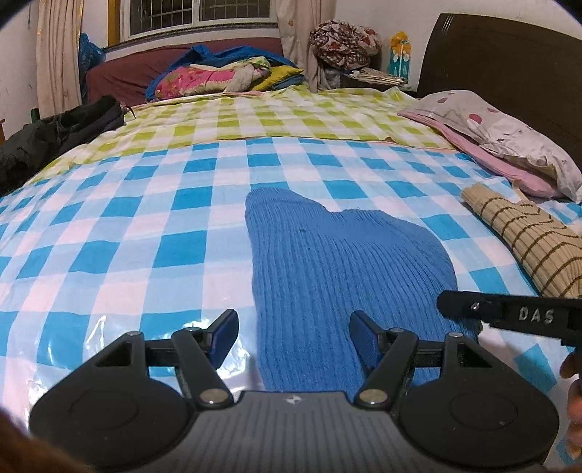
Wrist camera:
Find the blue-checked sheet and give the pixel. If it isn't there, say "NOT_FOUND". (138, 233)
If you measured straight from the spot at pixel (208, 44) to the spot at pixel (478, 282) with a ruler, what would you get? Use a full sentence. Taking depth into account, the spot at pixel (208, 44) and the spot at pixel (478, 282) are 214.7 cm apart.
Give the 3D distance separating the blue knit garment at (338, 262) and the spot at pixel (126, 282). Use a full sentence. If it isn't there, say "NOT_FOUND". Measured in 3D, the distance from the blue knit garment at (338, 262) to the spot at pixel (126, 282) is 20.2 cm.
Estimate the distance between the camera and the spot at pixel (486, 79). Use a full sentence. Looking through the camera, the spot at pixel (486, 79) is about 78.4 cm away.
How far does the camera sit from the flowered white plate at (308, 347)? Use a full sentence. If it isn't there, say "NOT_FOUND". NOT_FOUND
